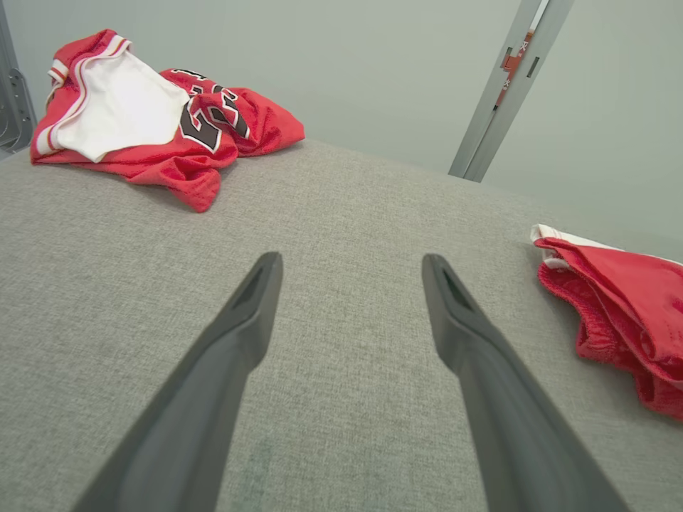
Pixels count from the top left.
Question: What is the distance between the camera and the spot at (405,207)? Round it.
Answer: about 13 inches

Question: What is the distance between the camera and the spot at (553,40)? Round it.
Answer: about 22 inches

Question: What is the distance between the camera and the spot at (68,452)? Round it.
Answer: about 6 inches

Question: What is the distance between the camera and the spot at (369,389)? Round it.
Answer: about 7 inches

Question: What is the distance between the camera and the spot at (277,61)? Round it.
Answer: about 25 inches

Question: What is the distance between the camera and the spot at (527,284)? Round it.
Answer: about 11 inches

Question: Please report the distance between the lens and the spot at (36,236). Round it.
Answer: about 9 inches

